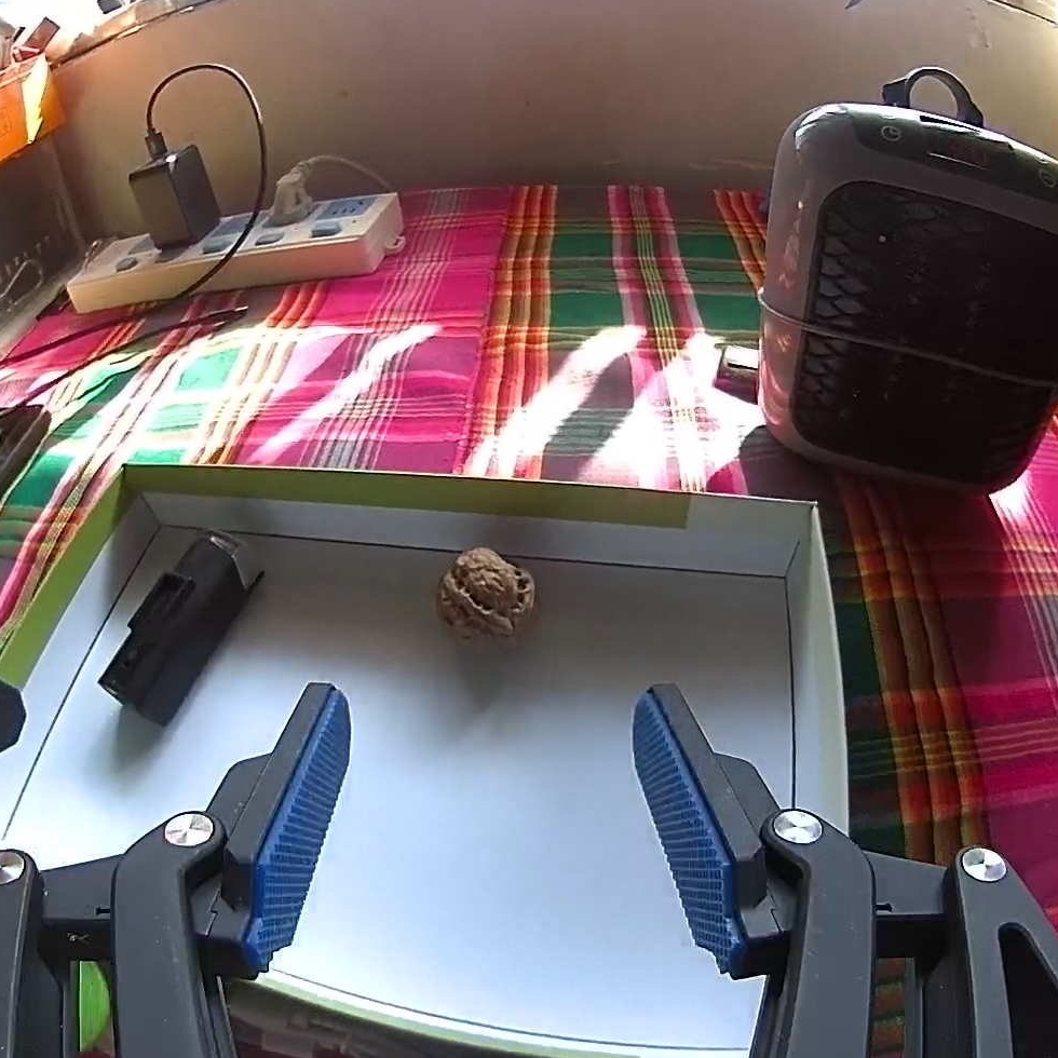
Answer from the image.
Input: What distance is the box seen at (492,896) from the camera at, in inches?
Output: 6 in
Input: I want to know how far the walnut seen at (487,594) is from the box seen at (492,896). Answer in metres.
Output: 0.08 m
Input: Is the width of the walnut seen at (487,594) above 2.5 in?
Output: no
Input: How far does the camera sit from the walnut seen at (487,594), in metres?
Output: 0.18 m
